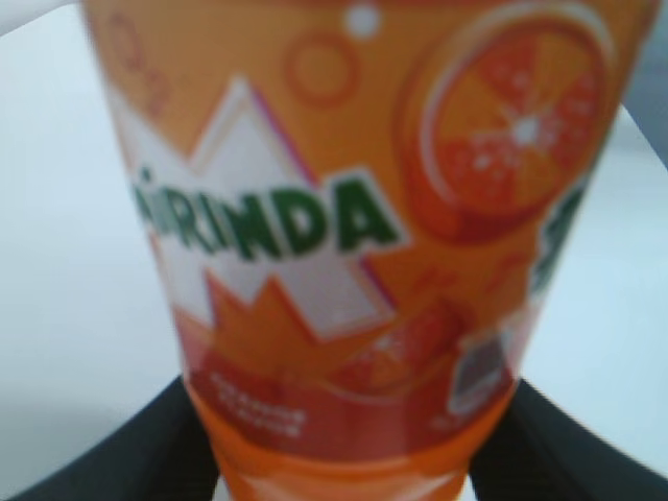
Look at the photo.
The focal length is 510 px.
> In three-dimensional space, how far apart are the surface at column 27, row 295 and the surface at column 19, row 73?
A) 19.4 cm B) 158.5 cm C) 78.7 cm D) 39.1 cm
A
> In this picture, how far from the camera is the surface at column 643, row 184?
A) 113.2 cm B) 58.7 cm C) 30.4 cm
C
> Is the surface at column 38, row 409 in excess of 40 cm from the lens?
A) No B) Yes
A
